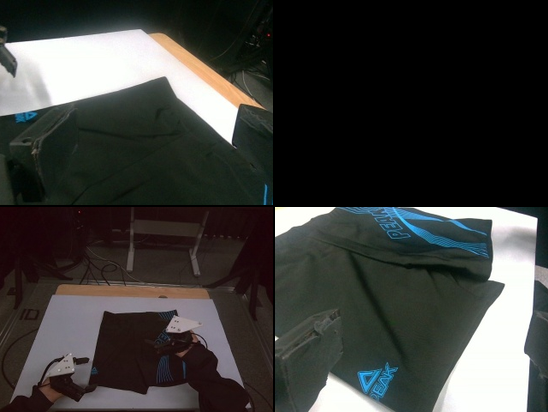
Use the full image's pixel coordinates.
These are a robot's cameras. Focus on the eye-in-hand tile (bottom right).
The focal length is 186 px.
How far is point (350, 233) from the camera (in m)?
0.32
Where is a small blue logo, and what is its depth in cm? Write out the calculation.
Pixel: (377, 380)
Edge pixels: (362, 371), (388, 384)
Span in the image = √((388 - 362)² + (384 - 371)²) = 29 px
Real span ≈ 2.6 cm
Depth = focal length · real span / span in the image = 186 · 2.6 / 29 = 16.7 cm
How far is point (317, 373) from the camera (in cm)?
6.9
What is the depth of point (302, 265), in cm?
25.1
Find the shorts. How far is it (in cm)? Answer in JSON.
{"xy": [406, 301], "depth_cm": 22.1}
